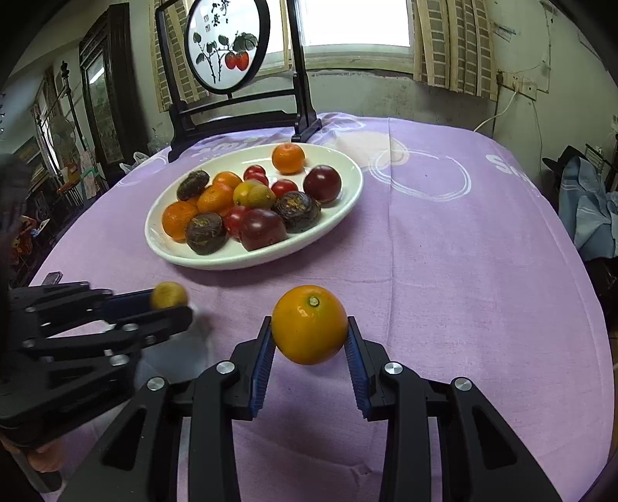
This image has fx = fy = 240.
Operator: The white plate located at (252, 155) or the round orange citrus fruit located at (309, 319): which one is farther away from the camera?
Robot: The white plate lies farther out.
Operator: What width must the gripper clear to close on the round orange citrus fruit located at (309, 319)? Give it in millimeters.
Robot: roughly 34 mm
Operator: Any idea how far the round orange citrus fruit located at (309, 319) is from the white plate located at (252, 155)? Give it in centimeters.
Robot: About 32.1 cm, straight-line.
